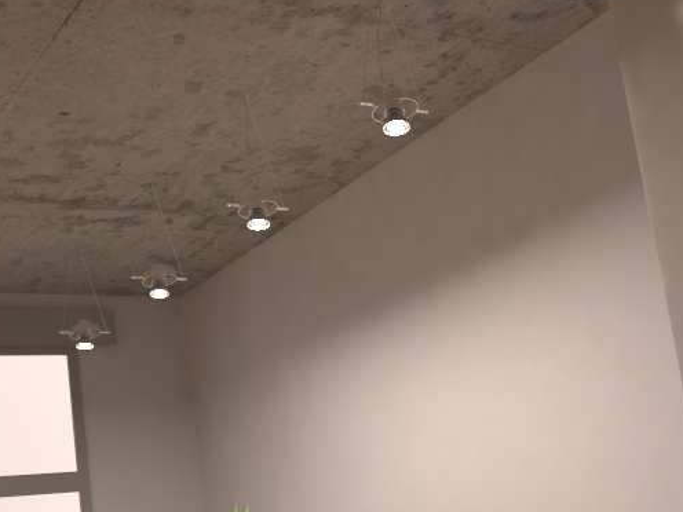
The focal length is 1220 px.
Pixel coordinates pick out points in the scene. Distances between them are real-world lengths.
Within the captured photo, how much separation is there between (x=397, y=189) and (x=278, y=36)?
1218 mm

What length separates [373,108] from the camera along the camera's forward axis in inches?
132

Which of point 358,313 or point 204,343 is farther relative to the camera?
point 204,343

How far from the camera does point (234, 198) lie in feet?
17.0

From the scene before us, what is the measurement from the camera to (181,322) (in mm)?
6524

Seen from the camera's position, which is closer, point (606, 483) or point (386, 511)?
point (606, 483)

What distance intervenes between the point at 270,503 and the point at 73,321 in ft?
4.58

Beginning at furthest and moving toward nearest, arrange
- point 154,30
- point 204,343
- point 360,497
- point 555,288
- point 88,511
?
point 204,343 → point 88,511 → point 360,497 → point 555,288 → point 154,30

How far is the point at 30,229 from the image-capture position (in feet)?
17.1

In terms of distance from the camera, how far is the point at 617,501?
3.76 metres

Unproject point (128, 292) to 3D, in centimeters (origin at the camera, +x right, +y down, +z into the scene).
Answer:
(-110, 19, 635)

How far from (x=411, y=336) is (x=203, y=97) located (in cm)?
127

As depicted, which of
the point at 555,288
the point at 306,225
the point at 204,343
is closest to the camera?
the point at 555,288

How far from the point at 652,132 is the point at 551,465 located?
5.28 ft

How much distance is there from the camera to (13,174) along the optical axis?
460 centimetres

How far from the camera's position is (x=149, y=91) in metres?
4.07

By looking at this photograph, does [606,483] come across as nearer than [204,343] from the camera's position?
Yes

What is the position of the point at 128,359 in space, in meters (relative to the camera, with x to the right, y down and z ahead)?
(-1.10, 0.54, 6.30)

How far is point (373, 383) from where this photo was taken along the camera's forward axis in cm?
496

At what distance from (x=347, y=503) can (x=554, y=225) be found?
1.69 m

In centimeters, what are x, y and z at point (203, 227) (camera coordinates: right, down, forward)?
(-62, -12, 549)

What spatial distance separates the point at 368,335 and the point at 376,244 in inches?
14.8

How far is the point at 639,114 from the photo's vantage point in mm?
2797
